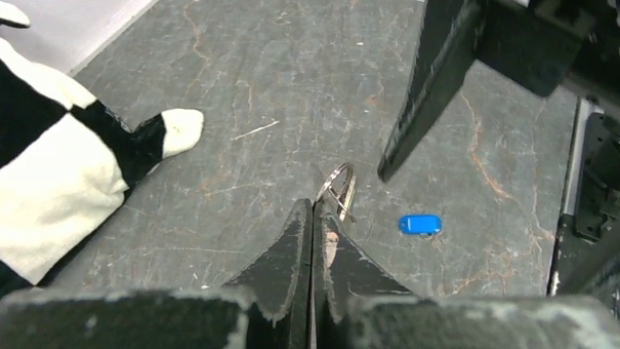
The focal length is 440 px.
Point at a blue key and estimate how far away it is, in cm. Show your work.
Pixel: (416, 224)
Opposite edges: (399, 224), (441, 224)
Span in the image = 441 - 399 = 42 px
True span ≈ 4.7 cm
Distance = focal length * true span / span in the image = 440 * 4.7 / 42 = 49.2 cm
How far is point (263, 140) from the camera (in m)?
0.590
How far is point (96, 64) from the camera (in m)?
0.689
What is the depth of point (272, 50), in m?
0.698
